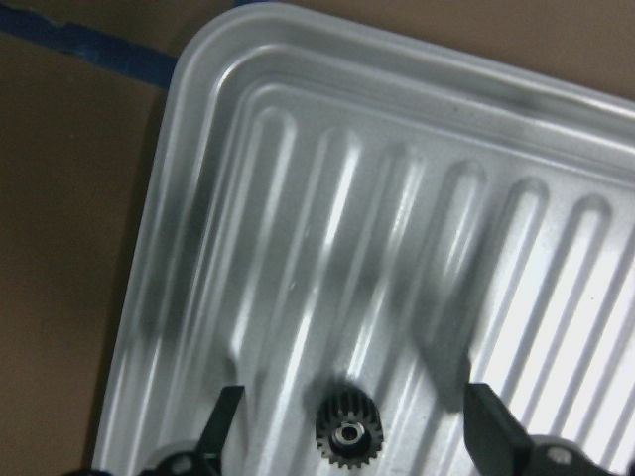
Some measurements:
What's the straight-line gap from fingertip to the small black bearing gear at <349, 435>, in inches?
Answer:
~0.5 inches
